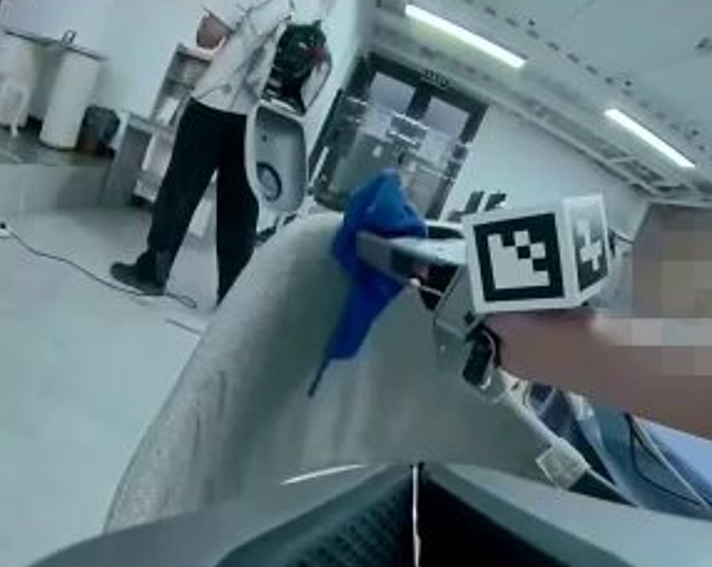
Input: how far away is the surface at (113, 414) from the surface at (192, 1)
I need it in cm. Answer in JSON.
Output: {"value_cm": 321.5}
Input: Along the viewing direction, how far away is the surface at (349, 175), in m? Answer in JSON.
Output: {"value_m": 4.945}
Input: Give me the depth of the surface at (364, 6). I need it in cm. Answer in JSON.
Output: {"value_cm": 342.2}
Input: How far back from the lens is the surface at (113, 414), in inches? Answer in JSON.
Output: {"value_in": 42.9}
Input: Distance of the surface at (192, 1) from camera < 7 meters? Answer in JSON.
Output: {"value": true}
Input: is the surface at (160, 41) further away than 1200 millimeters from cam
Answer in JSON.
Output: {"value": true}
